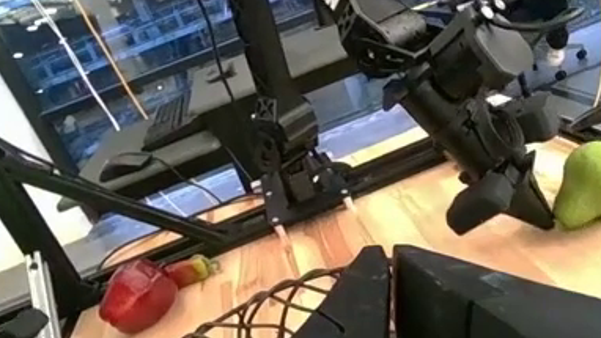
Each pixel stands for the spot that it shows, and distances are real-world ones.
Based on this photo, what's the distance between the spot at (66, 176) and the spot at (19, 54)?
roughly 125.0 inches

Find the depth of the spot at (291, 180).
roughly 29.1 inches

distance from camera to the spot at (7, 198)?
roughly 26.6 inches

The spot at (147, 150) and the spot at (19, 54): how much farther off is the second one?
roughly 88.3 inches

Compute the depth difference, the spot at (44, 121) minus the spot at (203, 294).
roughly 114.5 inches

